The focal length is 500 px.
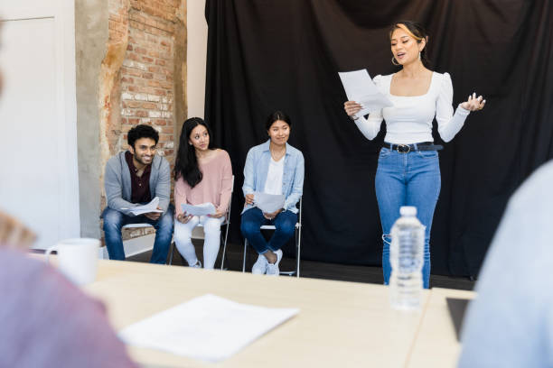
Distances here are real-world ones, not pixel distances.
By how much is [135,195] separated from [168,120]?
1386 millimetres

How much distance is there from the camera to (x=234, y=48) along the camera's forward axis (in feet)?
14.7

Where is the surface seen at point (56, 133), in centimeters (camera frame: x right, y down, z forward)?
(-190, -43, 430)

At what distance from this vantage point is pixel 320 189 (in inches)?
169

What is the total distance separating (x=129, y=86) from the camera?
13.9 ft

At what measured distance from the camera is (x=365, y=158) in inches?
163

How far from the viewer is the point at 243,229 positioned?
357 centimetres

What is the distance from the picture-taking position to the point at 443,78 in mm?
2697

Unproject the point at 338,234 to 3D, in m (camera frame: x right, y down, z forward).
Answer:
(0.53, 0.44, 4.29)

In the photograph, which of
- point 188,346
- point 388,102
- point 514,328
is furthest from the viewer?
point 388,102

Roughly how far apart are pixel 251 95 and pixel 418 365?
3789 mm

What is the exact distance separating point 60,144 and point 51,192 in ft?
1.43

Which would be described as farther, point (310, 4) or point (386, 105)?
point (310, 4)

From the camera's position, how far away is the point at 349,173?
4203 mm

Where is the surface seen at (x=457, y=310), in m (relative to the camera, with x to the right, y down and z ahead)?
(0.41, 0.29, 1.12)

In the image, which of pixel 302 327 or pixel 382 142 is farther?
pixel 382 142

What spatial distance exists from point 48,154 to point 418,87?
323cm

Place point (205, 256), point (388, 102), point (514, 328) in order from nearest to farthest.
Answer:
1. point (514, 328)
2. point (388, 102)
3. point (205, 256)

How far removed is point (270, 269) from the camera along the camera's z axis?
11.8ft

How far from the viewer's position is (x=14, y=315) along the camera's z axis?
33 centimetres

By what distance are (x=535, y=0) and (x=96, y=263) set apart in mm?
3634

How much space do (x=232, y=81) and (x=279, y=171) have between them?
1.14m

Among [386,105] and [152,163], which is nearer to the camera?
[386,105]
